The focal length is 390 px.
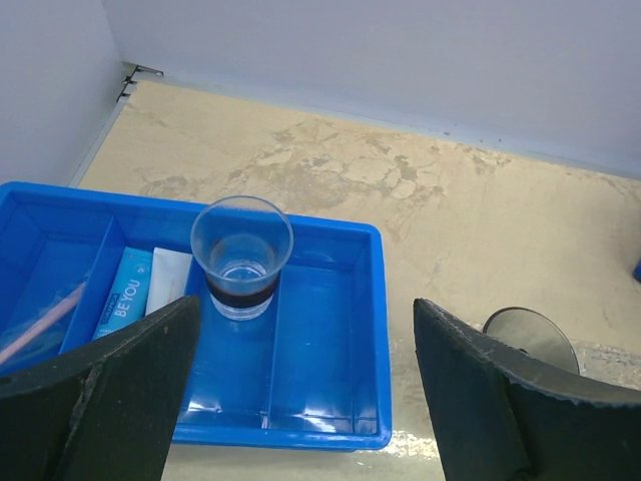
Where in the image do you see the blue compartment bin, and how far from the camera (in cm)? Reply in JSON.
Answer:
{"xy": [332, 332], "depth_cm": 40.6}

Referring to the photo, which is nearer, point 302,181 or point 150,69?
point 302,181

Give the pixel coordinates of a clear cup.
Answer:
(242, 255)

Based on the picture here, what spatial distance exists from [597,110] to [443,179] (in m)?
0.263

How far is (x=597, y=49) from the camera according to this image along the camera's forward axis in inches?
19.89

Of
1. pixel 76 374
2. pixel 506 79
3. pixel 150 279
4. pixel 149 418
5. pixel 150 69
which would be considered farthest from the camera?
pixel 150 69

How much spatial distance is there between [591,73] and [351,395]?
535mm

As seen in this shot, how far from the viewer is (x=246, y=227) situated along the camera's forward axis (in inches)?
14.27

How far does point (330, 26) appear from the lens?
1.682ft

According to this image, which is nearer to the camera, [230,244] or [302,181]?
[230,244]

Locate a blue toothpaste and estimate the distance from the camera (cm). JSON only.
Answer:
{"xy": [125, 301], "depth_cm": 35.9}

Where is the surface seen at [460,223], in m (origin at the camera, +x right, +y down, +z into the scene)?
(0.177, -0.026, 0.517)

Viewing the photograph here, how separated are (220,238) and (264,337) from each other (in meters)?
0.109

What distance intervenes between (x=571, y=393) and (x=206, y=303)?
372 mm

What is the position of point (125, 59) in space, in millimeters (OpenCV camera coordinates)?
(-301, -275, 578)

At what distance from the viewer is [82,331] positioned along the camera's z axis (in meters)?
0.324

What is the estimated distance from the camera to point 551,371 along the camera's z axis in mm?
82

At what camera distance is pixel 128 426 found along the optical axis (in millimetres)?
94

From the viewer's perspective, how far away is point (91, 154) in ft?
1.596

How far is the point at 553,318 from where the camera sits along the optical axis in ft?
1.524
